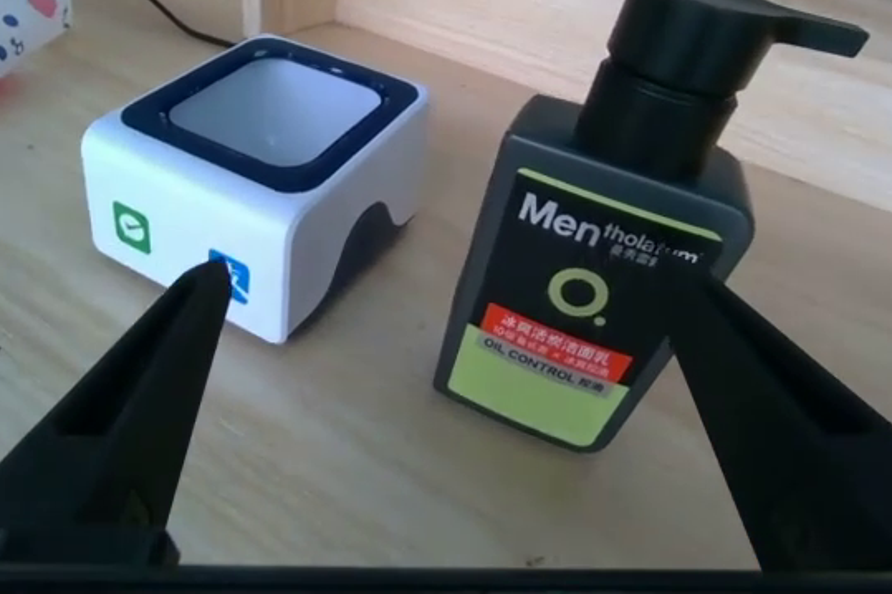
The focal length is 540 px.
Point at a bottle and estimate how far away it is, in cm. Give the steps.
Location: (618, 194)
Endpoints: (510, 129), (738, 260)
Apparent span = √((738 − 510)² + (260 − 129)²) = 263 px
Physical span ≈ 6.1 cm
Depth = focal length × physical span / apparent span = 540 × 6.1 / 263 = 12.5 cm
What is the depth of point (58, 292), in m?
0.197
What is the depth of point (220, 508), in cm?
14.6
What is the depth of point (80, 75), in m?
0.333
